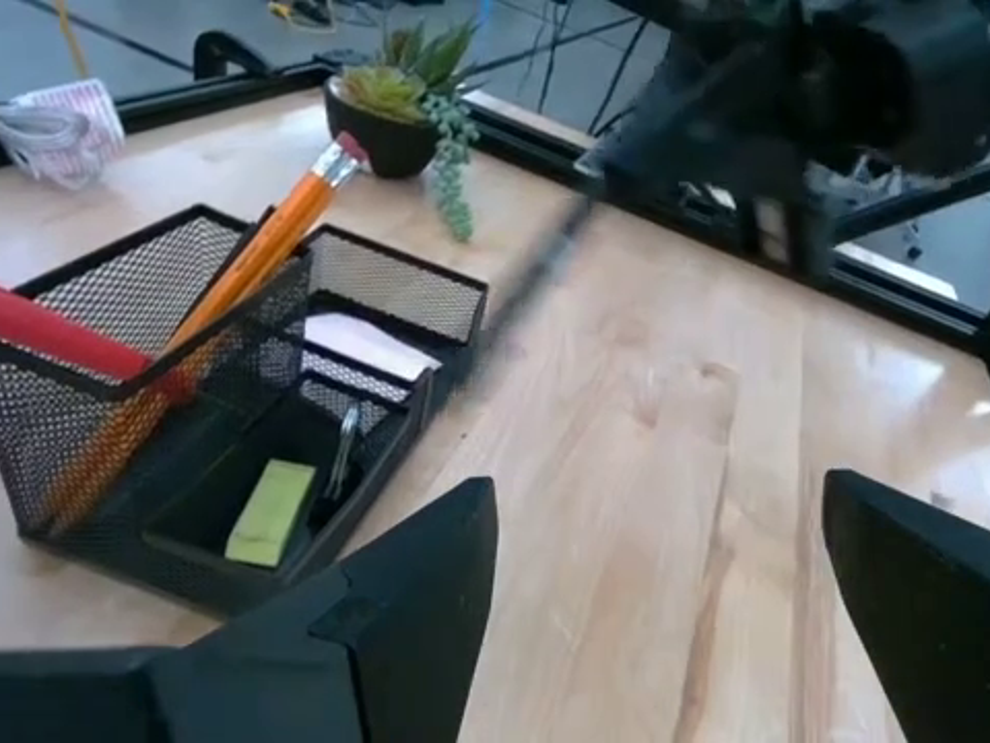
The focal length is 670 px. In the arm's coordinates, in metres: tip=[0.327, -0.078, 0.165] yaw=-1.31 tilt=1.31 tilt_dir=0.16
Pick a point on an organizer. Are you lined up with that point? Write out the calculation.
Organizer: pixel (242, 401)
Where the gripper would land if lowered straight down: below the picture
Error right in the picture ≈ -0.115 m
Error up in the picture ≈ 0.133 m
Picture right, in the arm's axes = (cos(yaw), sin(yaw)) = (cos(-1.31), sin(-1.31)) = (0.258, -0.966)
Picture up, in the arm's axes = (-sin(yaw), cos(yaw)) = (0.966, 0.258)
Move = error right × picture right + error up × picture up = -0.115 × (0.258, -0.966) + 0.133 × (0.966, 0.258) = (0.099, 0.145) m
New position = tip + move = (0.327, -0.078) + (0.099, 0.145) = (0.426, 0.067) m
Length of the move = √(0.099² + 0.145²) = 0.176 m
Lined up (within 0.02 m)? 0.176 ≥ 0.02, so no
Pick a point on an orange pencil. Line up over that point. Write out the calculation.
Orange pencil: pixel (85, 477)
Where the gripper would land if lowered straight down: below the picture
Error right in the picture ≈ -0.148 m
Error up in the picture ≈ 0.087 m
Picture right, in the arm's axes = (cos(yaw), sin(yaw)) = (cos(-1.31), sin(-1.31)) = (0.258, -0.966)
Picture up, in the arm's axes = (-sin(yaw), cos(yaw)) = (0.966, 0.258)
Move = error right × picture right + error up × picture up = -0.148 × (0.258, -0.966) + 0.087 × (0.966, 0.258) = (0.046, 0.165) m
New position = tip + move = (0.327, -0.078) + (0.046, 0.165) = (0.373, 0.087) m
Length of the move = √(0.046² + 0.165²) = 0.171 m
Lined up to begin with (within 0.02 m)? 0.171 ≥ 0.02, so no
